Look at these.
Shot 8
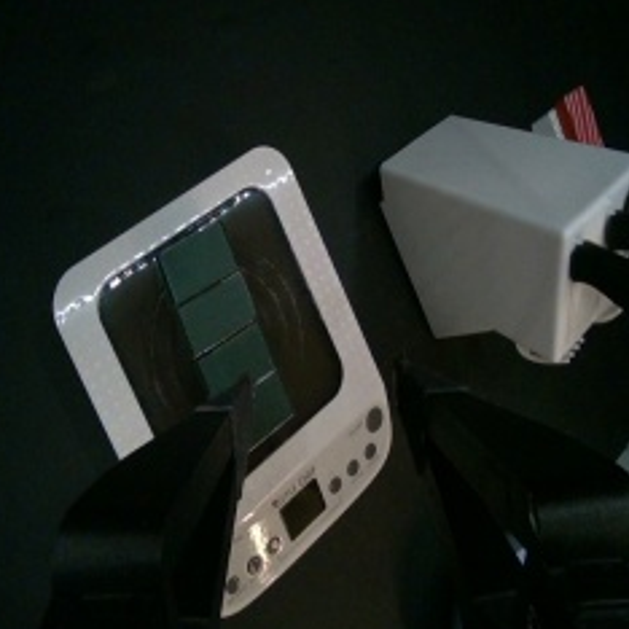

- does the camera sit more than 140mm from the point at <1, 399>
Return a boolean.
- true
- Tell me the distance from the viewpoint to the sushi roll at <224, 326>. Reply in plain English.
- The camera is 210mm from the sushi roll at <224, 326>.
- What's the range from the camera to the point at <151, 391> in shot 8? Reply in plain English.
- I'd say 231mm.
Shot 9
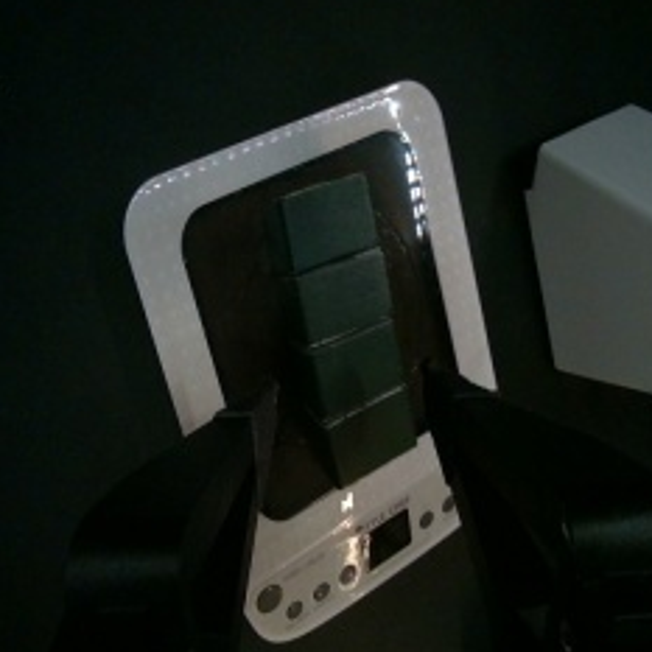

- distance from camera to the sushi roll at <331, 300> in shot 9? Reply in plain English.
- 166mm from the camera.
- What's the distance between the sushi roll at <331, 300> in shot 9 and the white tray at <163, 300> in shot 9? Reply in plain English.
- Roughly 70mm in a straight line.
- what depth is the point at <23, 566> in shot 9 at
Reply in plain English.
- About 189mm.
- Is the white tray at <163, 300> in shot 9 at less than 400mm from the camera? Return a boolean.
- true
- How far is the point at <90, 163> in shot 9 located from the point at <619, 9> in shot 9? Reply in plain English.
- About 310mm apart.
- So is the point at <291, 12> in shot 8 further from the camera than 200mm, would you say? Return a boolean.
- true
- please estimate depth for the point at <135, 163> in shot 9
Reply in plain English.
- Somewhere near 190mm.
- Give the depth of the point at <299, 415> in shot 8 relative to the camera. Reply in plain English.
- About 259mm.
